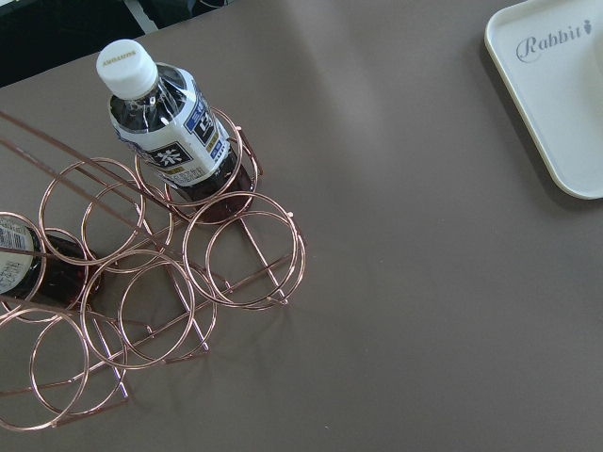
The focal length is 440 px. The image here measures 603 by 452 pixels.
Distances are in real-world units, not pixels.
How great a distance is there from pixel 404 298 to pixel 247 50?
0.320 meters

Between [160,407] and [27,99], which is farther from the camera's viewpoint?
[27,99]

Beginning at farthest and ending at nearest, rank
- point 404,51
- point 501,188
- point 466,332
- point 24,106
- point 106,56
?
point 24,106, point 404,51, point 501,188, point 466,332, point 106,56

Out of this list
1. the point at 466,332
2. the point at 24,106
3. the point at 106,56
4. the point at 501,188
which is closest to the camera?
the point at 106,56

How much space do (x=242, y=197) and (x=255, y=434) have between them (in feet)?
0.722

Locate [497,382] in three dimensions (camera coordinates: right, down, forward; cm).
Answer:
(17.5, 13.9, 39.3)

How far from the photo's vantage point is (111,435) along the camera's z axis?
0.416m

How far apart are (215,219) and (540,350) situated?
0.325 m

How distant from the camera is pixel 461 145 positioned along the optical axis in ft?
1.460

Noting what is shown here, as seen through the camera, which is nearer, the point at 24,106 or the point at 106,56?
the point at 106,56

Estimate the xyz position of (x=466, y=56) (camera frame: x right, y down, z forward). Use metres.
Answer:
(0.176, -0.184, 0.466)

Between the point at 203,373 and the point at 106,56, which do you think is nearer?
the point at 106,56

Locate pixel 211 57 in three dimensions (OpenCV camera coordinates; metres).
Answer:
(-0.102, -0.193, 0.495)

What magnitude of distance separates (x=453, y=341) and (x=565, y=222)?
0.518ft

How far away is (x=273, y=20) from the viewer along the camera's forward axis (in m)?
0.498

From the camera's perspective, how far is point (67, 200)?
473 millimetres

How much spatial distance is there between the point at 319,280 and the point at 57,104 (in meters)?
0.362

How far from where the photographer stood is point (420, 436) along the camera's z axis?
15.35 inches

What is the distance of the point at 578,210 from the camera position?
16.54 inches

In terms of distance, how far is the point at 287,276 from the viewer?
0.429 meters

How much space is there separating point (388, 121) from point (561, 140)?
0.560 feet

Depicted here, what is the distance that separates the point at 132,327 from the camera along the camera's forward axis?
1.430 ft

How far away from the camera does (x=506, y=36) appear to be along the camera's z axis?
465 mm
